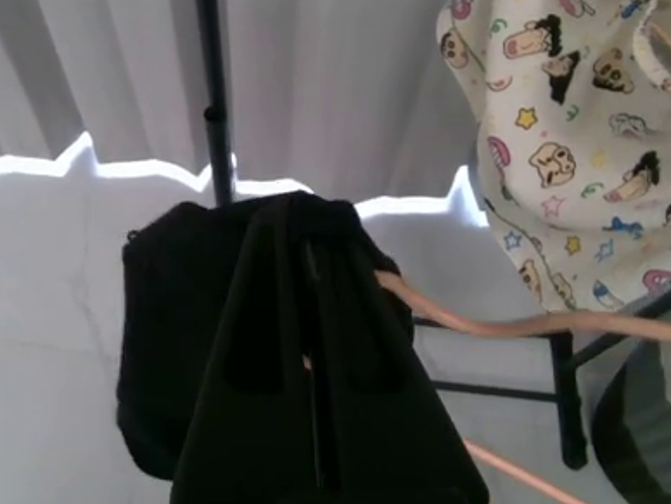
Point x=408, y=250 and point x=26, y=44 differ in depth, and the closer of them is point x=26, y=44.
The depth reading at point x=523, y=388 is 4.3 ft.
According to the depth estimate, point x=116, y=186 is 4.5 ft from the camera.
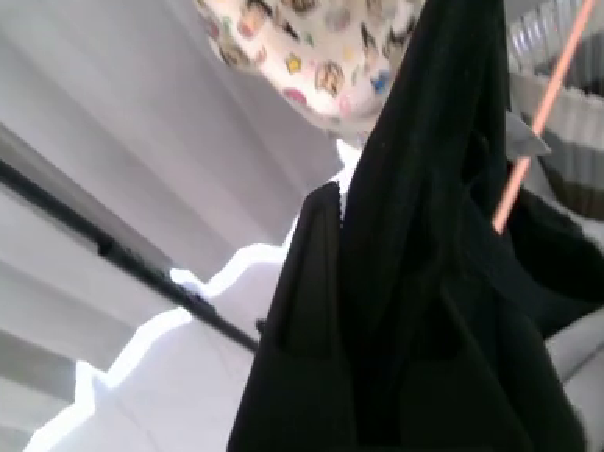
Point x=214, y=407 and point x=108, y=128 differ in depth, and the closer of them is point x=108, y=128.
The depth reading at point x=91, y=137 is 3.4 ft.
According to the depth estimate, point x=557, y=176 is 3.7 ft from the camera.
